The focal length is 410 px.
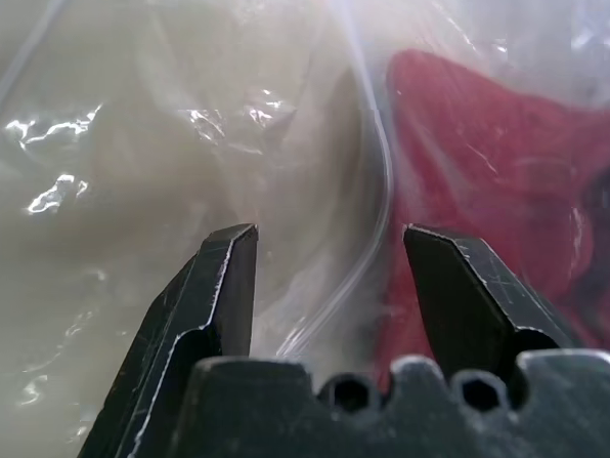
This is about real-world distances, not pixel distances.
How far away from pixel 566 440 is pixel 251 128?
9.8cm

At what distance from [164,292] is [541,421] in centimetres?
6.2

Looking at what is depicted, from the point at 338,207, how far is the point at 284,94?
0.040m

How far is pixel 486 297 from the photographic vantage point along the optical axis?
67 mm

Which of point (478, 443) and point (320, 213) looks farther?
point (320, 213)

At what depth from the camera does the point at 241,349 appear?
8.3 centimetres

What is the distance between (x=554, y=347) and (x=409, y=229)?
0.158 feet

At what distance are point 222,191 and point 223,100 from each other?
0.083 ft

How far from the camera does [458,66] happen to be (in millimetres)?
147

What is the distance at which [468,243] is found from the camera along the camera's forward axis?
80 mm

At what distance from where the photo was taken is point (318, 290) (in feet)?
0.437

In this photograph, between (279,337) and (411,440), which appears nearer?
(411,440)

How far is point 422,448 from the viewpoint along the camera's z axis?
0.162 feet

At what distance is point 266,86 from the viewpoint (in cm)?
11.9

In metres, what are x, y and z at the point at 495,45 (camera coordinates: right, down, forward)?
(0.073, -0.070, 0.152)

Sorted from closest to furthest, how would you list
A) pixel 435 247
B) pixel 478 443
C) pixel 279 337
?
pixel 478 443
pixel 435 247
pixel 279 337

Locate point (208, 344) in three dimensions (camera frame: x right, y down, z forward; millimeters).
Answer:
(-15, 18, 64)

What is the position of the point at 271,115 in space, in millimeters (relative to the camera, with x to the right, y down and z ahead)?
(-10, -34, 119)

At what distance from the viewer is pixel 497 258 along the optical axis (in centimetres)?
7.6

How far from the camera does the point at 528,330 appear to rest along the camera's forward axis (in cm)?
6.1

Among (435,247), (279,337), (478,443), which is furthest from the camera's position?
(279,337)

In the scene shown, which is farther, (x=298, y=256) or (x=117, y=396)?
(x=298, y=256)

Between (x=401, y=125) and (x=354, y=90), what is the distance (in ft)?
0.066
